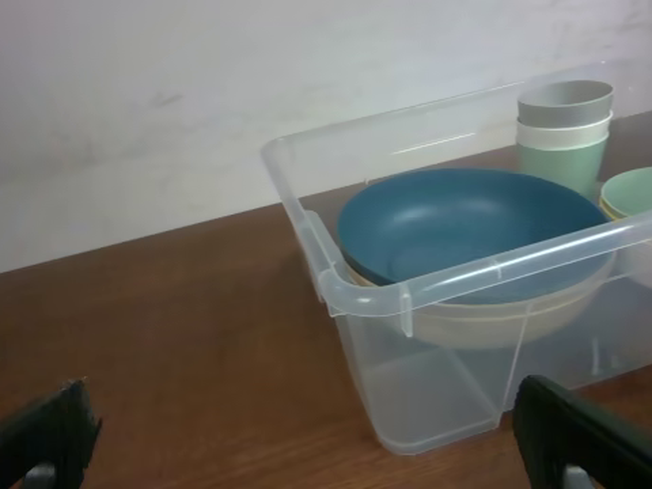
What's the camera's distance to the blue bowl at x=470, y=224, in inches? It may not be in the frame, in which case answer "n/a". 16.5 inches
distance the surface at x=481, y=160 and the pale wall at x=146, y=95
Answer in inches. It may not be in the frame, in which case answer "n/a". 15.7 inches
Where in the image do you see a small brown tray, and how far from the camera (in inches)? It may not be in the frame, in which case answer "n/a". n/a
Which one is less deep in the scene, the container at x=341, y=277 or the surface at x=568, y=118? It may not be in the frame, in which case answer "n/a". The container at x=341, y=277
